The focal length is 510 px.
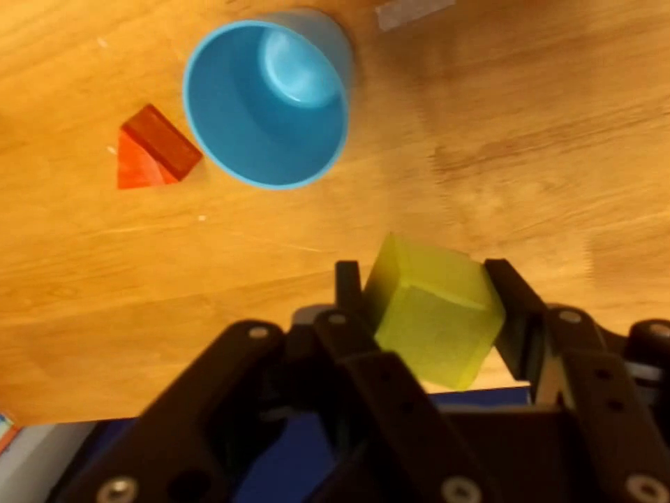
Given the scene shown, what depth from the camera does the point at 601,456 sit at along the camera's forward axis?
0.07 metres

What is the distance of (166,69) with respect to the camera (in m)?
0.34

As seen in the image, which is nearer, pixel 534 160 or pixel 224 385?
pixel 224 385

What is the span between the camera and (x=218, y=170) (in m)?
0.38

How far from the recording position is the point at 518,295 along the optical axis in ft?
0.46

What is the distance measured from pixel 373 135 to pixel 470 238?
0.10 m

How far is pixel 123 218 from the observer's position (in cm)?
42.3

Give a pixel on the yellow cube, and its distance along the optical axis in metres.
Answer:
(439, 322), 0.141 metres

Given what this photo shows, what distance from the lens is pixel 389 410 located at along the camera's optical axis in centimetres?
8.6

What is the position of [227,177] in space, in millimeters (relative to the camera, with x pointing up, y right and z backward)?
(56, -80, -383)

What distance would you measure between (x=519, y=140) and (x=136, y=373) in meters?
0.43

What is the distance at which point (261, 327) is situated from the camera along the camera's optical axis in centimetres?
11.8

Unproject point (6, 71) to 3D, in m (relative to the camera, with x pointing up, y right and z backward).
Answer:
(0.129, -0.235, -0.368)

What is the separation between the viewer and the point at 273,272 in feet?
1.40

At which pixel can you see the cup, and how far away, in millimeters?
[268,112], 311 millimeters

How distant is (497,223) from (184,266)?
0.848 ft

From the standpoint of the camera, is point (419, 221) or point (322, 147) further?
point (419, 221)

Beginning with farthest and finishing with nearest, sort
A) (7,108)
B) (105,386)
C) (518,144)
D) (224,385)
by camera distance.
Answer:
(105,386)
(7,108)
(518,144)
(224,385)

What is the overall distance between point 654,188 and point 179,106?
321mm
